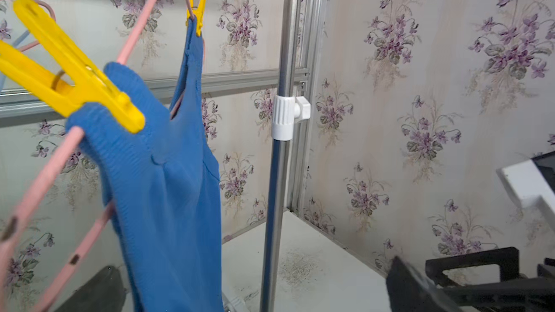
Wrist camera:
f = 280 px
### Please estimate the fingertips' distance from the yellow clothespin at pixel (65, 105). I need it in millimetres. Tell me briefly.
87 millimeters.

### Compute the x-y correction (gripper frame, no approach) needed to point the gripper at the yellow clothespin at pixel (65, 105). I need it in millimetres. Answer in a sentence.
It's 67 millimeters to the left and 47 millimeters up.

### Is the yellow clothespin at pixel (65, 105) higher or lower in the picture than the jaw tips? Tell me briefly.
The yellow clothespin at pixel (65, 105) is higher in the picture.

